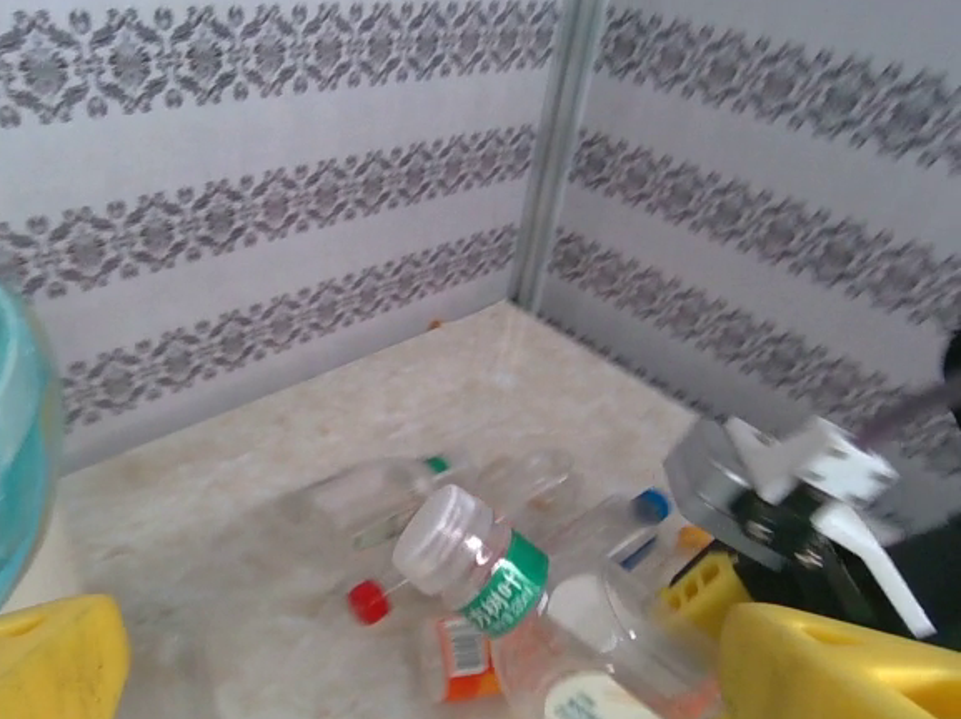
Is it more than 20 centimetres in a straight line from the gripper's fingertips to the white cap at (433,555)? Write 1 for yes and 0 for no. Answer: 0
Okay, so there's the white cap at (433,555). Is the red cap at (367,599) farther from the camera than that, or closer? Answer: farther
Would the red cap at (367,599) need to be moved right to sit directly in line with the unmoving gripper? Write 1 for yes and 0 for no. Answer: 1
